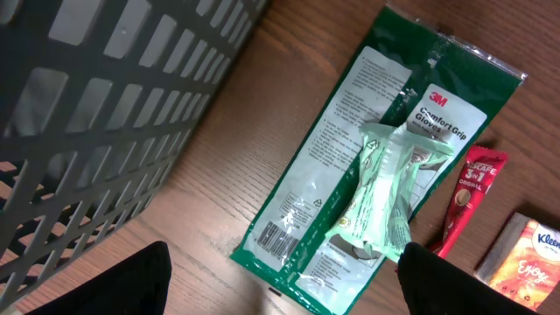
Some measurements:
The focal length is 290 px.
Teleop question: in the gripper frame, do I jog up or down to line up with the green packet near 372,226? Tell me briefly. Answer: Go down.
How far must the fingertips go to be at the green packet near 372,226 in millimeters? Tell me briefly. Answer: Estimated at 172 millimetres.
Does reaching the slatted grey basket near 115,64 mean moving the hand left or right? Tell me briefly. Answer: Should be left.
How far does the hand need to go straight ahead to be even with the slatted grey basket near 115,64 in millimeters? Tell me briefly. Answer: Around 49 millimetres to go.
